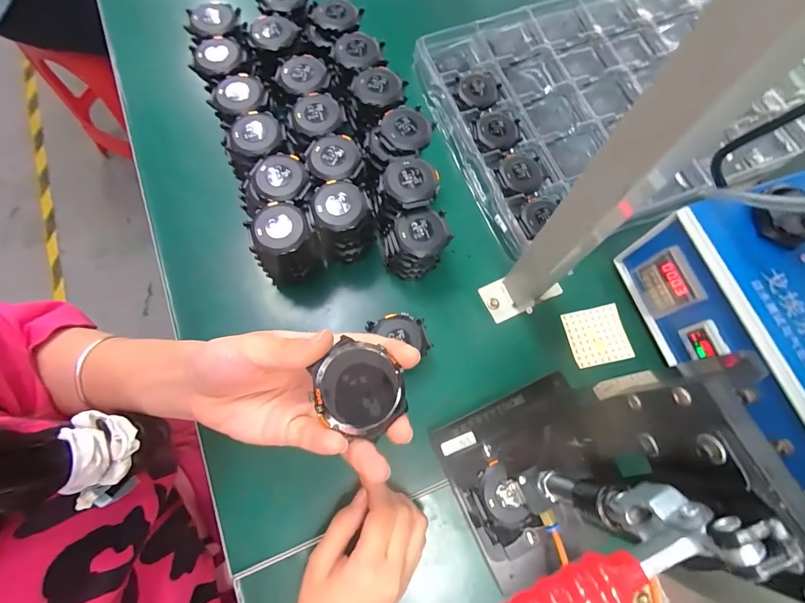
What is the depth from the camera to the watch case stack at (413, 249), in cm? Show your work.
Opposite edges: (418, 209), (418, 279)
Physical size parallel to the image plane: about 6.7 cm
Size in the image = 279 - 209 = 70 px
Focal length: about 390 px
Depth = focal length * physical size / size in the image = 390 * 6.7 / 70 = 37.3 cm
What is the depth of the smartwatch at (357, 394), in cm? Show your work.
Opposite edges: (318, 360), (386, 432)
Physical size parallel to the image plane: about 5.2 cm
Size in the image = sqrt((386 - 318)^2 + (432 - 360)^2) = 99 px
Depth = focal length * physical size / size in the image = 390 * 5.2 / 99 = 20.5 cm
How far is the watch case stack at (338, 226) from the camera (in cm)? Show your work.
Opposite edges: (342, 180), (342, 261)
Physical size parallel to the image plane: about 7.6 cm
Size in the image = 261 - 180 = 81 px
Depth = focal length * physical size / size in the image = 390 * 7.6 / 81 = 36.6 cm
